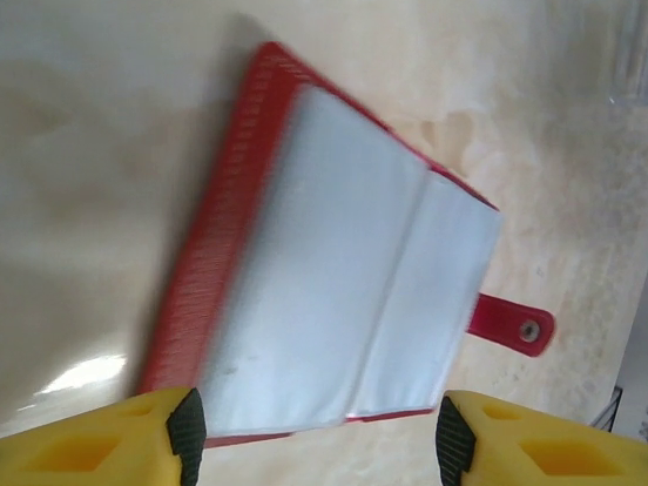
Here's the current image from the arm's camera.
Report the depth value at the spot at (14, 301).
8.8 cm
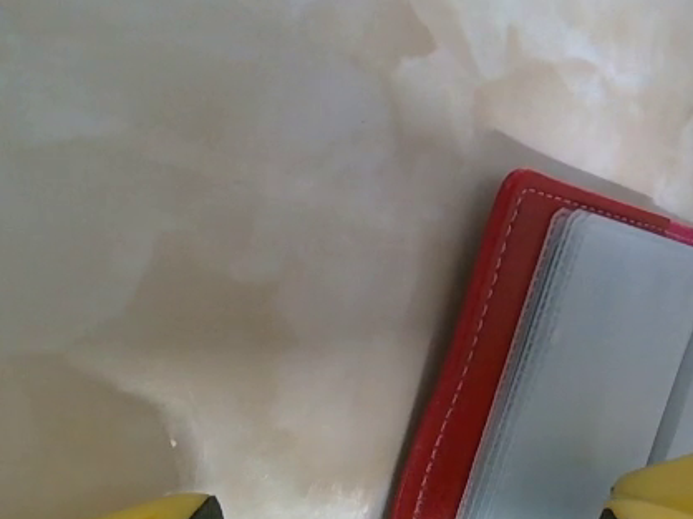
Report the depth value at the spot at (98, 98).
8.3 cm
